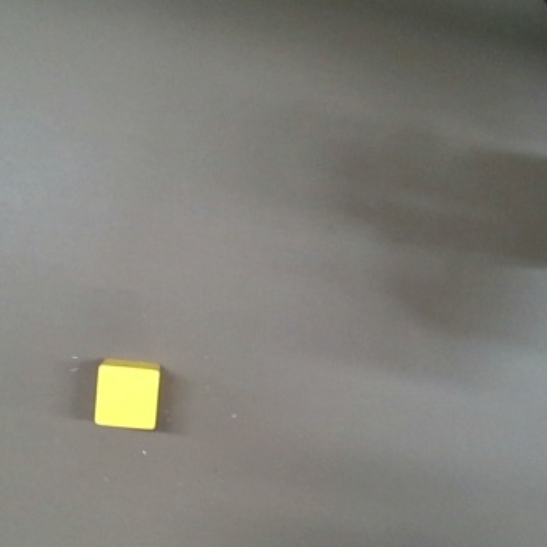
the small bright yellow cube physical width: 4.9 cm.
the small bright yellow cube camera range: 49.8 cm.
